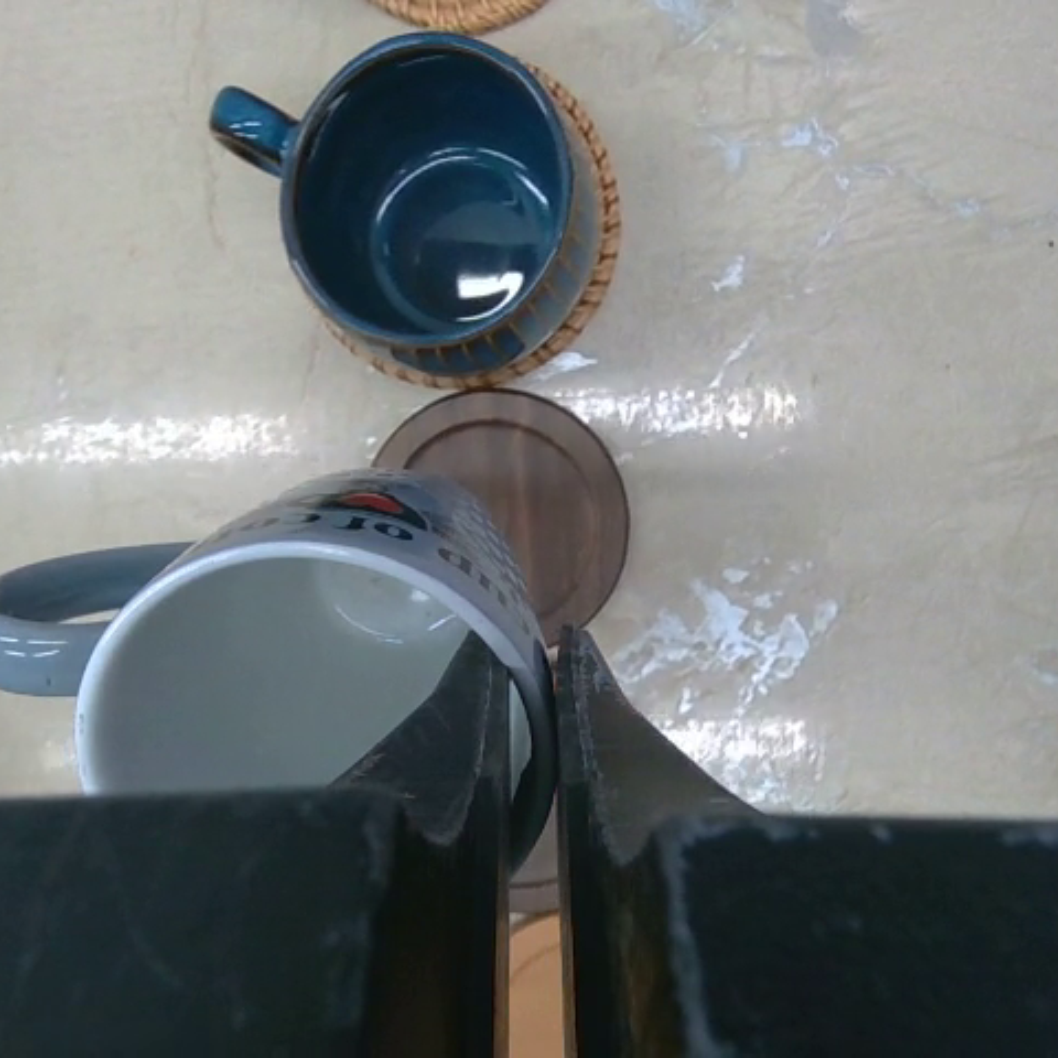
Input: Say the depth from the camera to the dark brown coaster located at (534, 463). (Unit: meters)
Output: 0.29 m
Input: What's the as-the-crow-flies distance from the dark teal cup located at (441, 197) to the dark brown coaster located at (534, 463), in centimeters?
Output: 9 cm
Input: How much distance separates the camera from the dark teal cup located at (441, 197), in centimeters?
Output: 27 cm
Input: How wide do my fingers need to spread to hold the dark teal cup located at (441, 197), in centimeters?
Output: 8 cm
